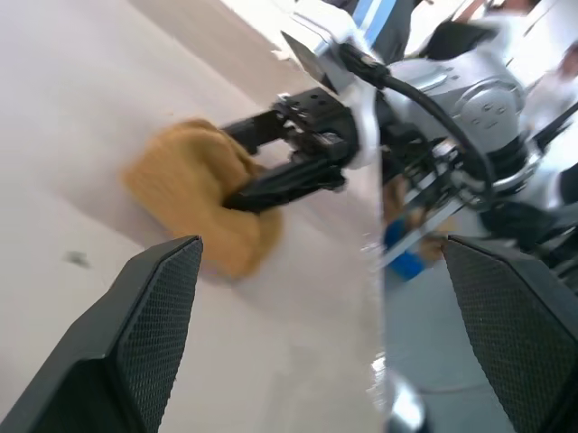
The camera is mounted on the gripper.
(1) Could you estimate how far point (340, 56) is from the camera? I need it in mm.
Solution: Roughly 196 mm
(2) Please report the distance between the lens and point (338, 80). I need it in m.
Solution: Roughly 0.211 m
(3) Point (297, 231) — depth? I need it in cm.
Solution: Roughly 27.6 cm
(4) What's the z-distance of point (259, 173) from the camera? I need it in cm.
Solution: Roughly 23.0 cm
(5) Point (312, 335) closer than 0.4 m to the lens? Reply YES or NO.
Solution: YES
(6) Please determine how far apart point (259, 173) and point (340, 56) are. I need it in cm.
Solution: Roughly 8.4 cm
